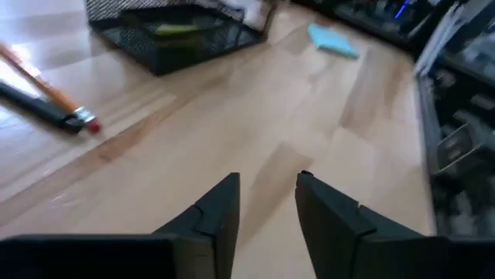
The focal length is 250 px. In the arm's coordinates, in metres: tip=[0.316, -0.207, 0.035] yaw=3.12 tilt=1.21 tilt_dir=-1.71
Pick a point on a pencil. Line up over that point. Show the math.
Pencil: at (29, 72)
Where the gripper would land: (239, 241)
Offset right in the picture ≈ -0.167 m
Offset up in the picture ≈ 0.104 m
Picture right, in the arm's axes = (cos(yaw), sin(yaw)) = (cos(3.12), sin(3.12)) = (-1.000, 0.022)
Picture up, in the arm's axes = (-sin(yaw), cos(yaw)) = (-0.022, -1.000)
Move = offset right × picture right + offset up × picture up = -0.167 × (-1.000, 0.022) + 0.104 × (-0.022, -1.000) = (0.165, -0.108) m
Target = tip + move = (0.316, -0.207) + (0.165, -0.108) = (0.481, -0.315) m
Distance to move = √(0.165² + (-0.108)²) = 0.197 m
Lined up to begin with (within 0.02 m)? 0.197 ≥ 0.02, so no
